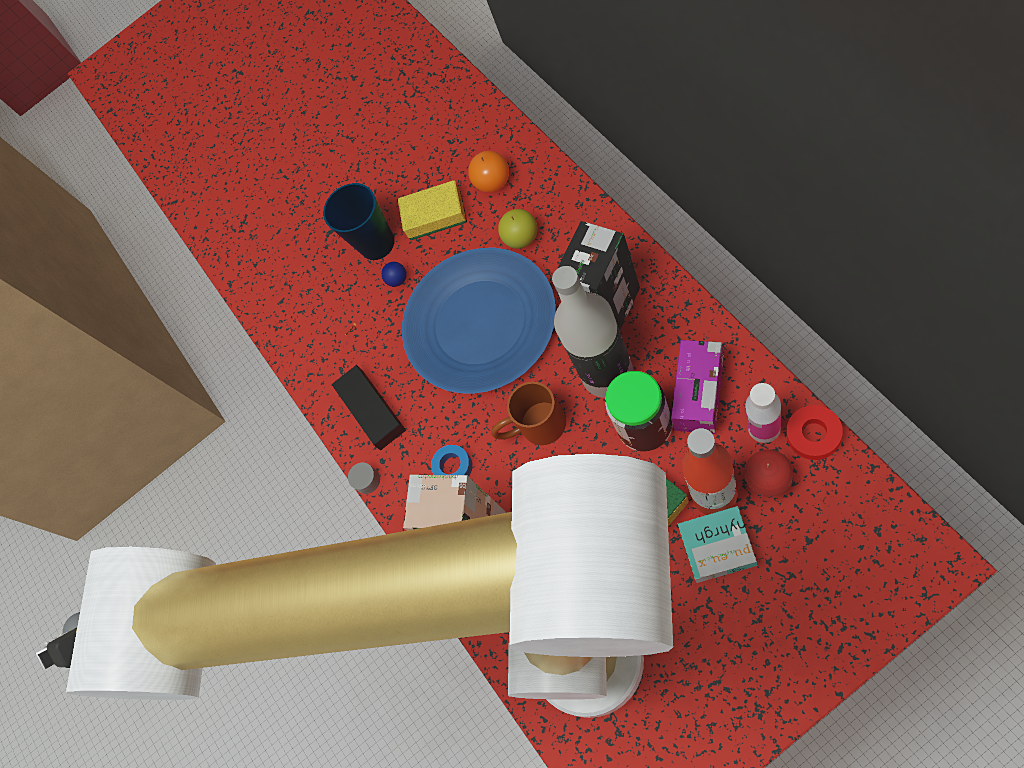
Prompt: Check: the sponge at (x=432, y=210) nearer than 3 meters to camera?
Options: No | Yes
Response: Yes

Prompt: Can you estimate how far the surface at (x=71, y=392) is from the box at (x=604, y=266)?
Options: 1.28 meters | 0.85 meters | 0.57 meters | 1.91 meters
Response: 1.28 meters

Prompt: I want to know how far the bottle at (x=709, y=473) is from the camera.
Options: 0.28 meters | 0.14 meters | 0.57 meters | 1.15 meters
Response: 1.15 meters

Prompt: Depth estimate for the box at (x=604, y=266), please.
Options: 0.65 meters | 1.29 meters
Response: 1.29 meters

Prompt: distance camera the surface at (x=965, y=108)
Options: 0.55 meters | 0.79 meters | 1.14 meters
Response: 1.14 meters

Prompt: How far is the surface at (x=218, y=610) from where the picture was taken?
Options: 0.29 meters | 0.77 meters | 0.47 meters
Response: 0.77 meters

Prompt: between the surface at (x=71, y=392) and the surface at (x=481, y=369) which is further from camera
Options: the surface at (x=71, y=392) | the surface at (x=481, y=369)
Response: the surface at (x=71, y=392)

